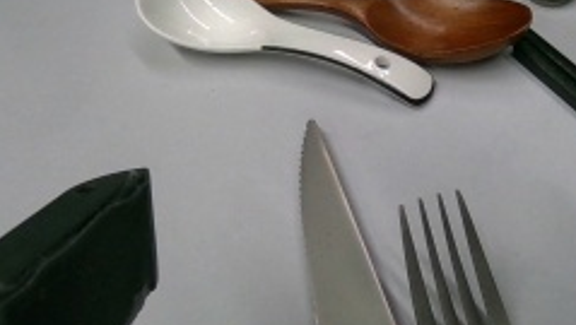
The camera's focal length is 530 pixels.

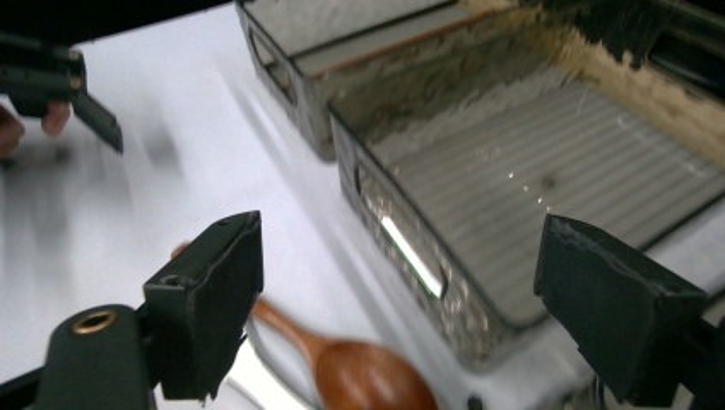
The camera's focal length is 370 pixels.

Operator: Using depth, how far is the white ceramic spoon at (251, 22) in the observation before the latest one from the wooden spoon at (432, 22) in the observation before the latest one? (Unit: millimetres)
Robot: 75
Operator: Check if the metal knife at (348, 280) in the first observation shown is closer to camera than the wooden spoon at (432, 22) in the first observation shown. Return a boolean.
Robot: True
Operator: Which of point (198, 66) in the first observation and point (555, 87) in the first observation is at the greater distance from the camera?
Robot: point (198, 66) in the first observation
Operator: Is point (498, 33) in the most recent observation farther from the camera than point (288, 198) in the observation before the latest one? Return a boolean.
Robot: True
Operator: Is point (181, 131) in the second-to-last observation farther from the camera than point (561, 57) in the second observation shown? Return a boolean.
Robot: False
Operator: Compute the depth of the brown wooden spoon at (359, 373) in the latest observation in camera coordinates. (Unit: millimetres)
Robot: 179
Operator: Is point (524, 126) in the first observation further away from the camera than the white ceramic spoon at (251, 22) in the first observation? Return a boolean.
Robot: False
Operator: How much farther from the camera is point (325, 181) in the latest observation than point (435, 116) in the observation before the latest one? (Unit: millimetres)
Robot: 89
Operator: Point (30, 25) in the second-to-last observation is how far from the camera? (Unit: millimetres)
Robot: 276
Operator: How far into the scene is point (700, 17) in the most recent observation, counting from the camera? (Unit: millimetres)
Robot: 249
